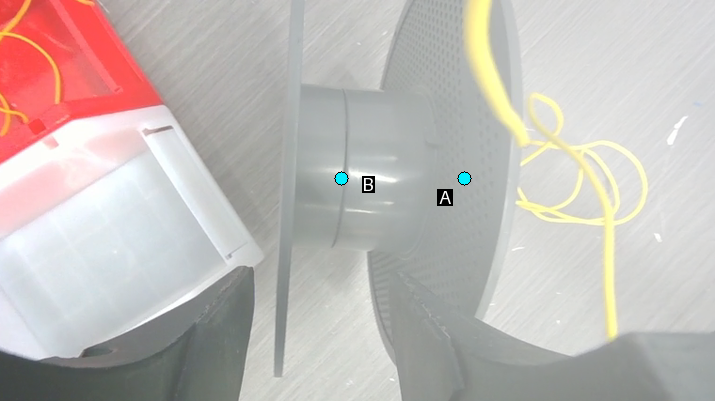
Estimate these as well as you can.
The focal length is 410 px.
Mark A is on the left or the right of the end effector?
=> Right.
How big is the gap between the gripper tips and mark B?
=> Around 4.2cm to mark B.
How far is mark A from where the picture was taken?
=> Roughly 14.3cm from the viewpoint.
